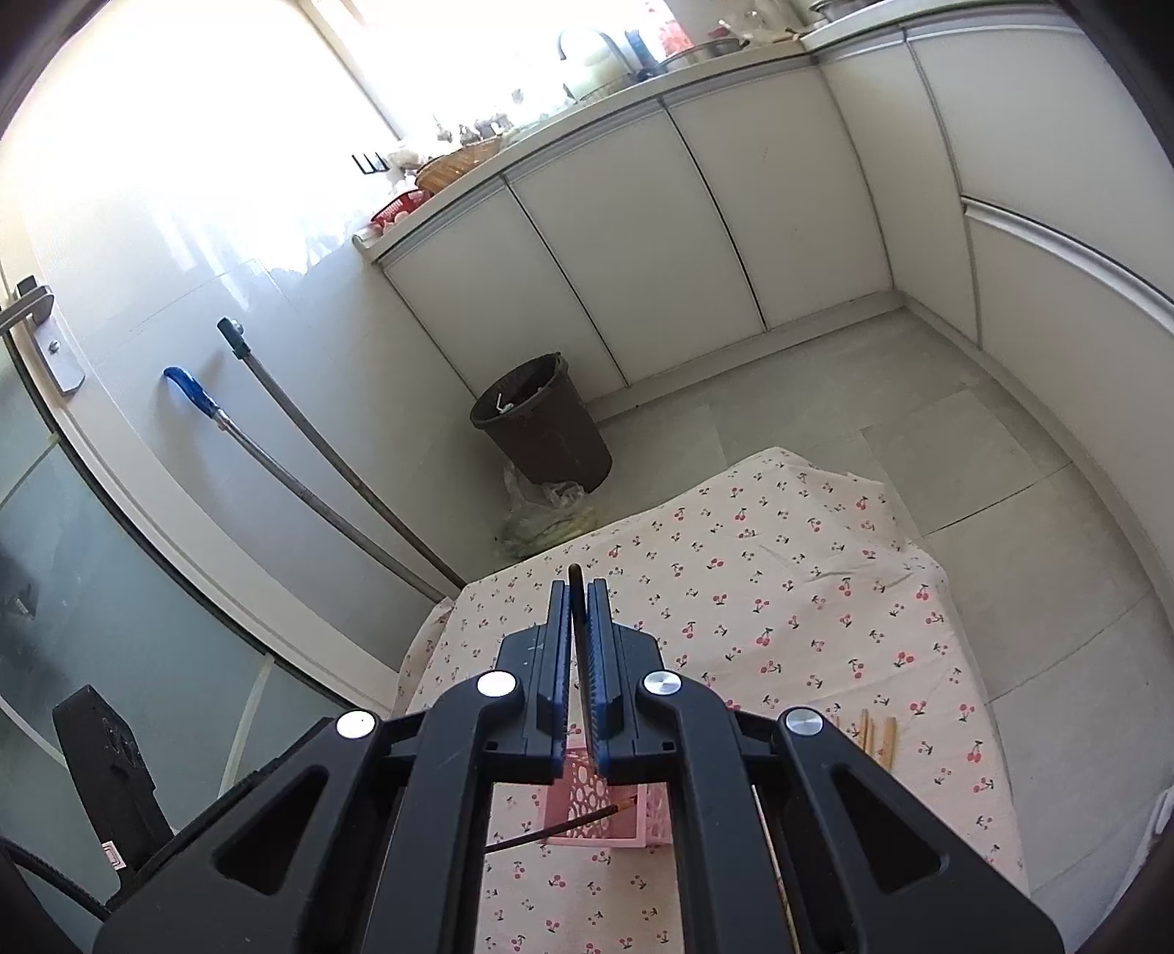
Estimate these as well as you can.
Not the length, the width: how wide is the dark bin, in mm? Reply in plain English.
The true width of the dark bin is 208mm.

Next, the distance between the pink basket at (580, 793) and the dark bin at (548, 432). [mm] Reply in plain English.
A string stretched from the pink basket at (580, 793) to the dark bin at (548, 432) would measure 783mm.

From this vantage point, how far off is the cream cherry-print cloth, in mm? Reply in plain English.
From the viewpoint of this photo, the cream cherry-print cloth is 379mm away.

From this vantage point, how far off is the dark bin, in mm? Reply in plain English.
From the viewpoint of this photo, the dark bin is 976mm away.

